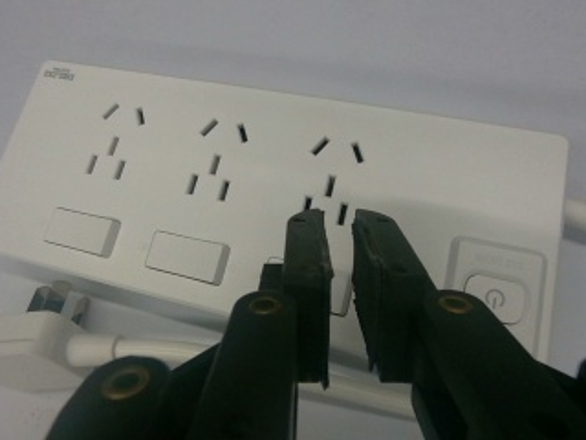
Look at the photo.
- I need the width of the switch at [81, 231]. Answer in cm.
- Roughly 1.4 centimeters.
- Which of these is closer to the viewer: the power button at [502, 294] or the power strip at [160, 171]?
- It's the power button.
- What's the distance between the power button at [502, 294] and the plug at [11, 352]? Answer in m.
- Roughly 0.158 meters.
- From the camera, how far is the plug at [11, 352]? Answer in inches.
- 5.1 inches or so.
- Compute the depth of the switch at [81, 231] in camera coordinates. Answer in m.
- Approximately 0.148 meters.
